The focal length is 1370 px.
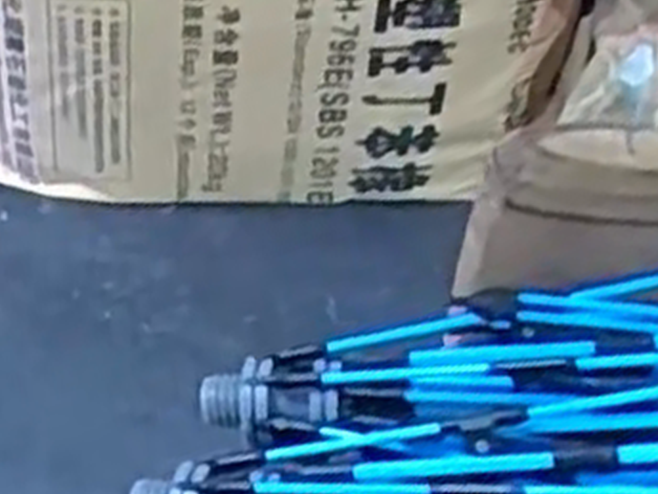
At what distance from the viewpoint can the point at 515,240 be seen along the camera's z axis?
0.352m

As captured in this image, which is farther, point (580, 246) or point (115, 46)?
point (115, 46)

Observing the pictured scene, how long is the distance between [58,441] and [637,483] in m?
1.133

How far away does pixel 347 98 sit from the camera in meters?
1.514

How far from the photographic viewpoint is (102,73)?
1467 millimetres

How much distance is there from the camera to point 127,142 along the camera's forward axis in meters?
1.543

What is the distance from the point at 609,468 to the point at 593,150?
0.246ft

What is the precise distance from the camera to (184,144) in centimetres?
155.0

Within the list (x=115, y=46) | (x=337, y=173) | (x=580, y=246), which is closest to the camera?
(x=580, y=246)

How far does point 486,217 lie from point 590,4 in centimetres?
132.6

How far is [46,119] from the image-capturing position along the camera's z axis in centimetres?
151.3

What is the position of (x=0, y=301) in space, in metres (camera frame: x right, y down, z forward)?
(-0.365, 0.061, 1.510)

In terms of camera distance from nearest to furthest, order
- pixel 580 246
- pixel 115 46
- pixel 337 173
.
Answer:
pixel 580 246 < pixel 115 46 < pixel 337 173

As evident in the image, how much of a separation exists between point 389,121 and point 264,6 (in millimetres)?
219

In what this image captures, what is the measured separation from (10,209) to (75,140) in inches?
4.90

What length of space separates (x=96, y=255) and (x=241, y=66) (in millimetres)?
291

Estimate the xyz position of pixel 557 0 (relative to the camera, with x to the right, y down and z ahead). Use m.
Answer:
(0.251, -0.271, 1.525)

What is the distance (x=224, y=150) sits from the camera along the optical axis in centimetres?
155.8

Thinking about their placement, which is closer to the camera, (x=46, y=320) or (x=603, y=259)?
(x=603, y=259)

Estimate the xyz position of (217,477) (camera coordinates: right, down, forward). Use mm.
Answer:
(-27, 56, 335)

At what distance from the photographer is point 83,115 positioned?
150.8 centimetres

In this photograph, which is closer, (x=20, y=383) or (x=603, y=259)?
(x=603, y=259)

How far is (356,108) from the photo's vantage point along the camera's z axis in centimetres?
152.7
